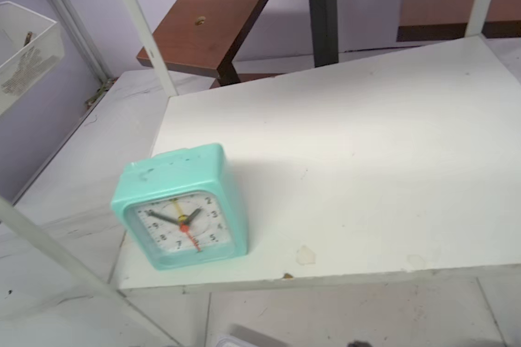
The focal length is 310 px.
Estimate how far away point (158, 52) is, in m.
0.296
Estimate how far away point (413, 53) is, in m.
0.272
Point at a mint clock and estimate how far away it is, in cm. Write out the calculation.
Location: (176, 204)
Endpoints: (167, 152), (189, 265)
Apparent span = sqrt((189 - 167)^2 + (265 - 152)^2) = 115 px
Physical span ≈ 6.8 cm
Depth = focal length * physical span / apparent span = 310 * 6.8 / 115 = 18.3 cm
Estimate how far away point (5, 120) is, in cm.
60.8
